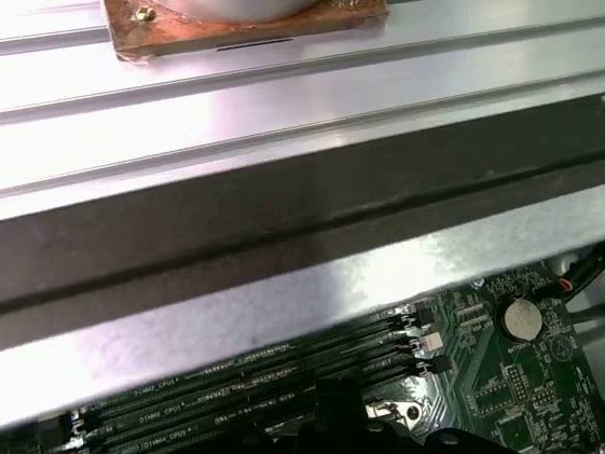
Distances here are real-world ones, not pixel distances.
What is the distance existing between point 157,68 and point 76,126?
0.05 metres

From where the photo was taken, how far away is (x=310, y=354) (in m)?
0.18

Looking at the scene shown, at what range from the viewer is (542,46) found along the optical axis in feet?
0.90

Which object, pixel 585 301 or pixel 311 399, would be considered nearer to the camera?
pixel 311 399

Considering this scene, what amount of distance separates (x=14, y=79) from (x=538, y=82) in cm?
30.0

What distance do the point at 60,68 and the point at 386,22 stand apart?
7.32 inches

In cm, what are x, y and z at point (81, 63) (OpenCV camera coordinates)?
(-11.5, -8.6, 22.5)

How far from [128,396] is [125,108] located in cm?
14.1

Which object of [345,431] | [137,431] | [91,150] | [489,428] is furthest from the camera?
[91,150]

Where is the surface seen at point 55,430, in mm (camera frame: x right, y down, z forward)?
(-88, 72, 152)

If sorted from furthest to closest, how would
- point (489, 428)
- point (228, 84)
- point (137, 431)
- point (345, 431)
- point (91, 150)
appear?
1. point (228, 84)
2. point (91, 150)
3. point (489, 428)
4. point (137, 431)
5. point (345, 431)

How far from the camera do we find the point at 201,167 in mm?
221

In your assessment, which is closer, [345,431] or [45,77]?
[345,431]

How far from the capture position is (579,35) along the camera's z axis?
281 millimetres

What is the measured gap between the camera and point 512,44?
0.891ft

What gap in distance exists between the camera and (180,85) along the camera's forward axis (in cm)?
23.0

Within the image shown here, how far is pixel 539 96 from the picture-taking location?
264 millimetres

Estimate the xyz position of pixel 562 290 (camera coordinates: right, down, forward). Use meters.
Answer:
(0.123, 0.030, 0.197)

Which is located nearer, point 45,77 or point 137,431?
point 137,431

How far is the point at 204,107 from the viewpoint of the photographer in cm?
23.0

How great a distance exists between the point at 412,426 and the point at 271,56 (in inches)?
8.05

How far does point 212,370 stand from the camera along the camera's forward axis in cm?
17.6

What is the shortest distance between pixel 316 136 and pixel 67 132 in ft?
0.42
